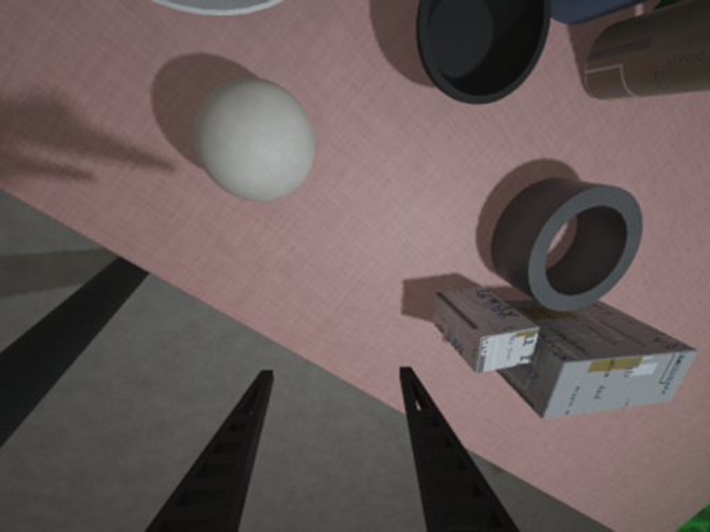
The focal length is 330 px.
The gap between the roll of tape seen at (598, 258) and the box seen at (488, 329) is 0.019 m.
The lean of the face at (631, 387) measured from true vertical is 90°.
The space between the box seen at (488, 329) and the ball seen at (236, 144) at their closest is 0.158 m.
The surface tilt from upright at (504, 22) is 35°.
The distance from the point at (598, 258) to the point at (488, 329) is 0.136 m.
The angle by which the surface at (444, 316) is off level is 90°.
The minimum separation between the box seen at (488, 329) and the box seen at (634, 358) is 0.004 m.
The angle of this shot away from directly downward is 26°.
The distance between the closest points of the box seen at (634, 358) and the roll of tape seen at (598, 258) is 0.014 m.
